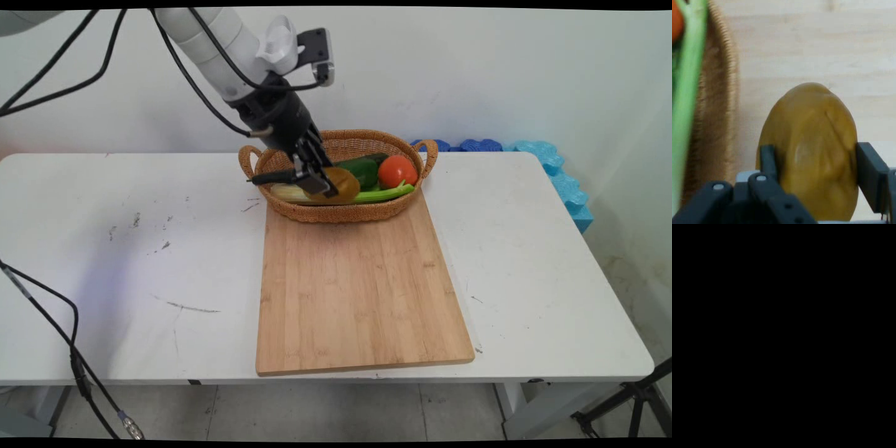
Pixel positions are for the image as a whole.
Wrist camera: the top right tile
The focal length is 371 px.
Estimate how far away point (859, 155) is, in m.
0.184
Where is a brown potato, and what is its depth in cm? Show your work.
Location: (813, 149)
Opposite edges: (757, 151), (855, 151)
Apparent size = 855 − 757 = 98 px
True size ≈ 5.0 cm
Depth = focal length × true size / apparent size = 371 × 5.0 / 98 = 18.9 cm
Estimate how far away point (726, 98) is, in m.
0.338
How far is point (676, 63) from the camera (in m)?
0.380
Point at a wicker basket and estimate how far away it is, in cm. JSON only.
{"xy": [715, 97], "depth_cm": 38.7}
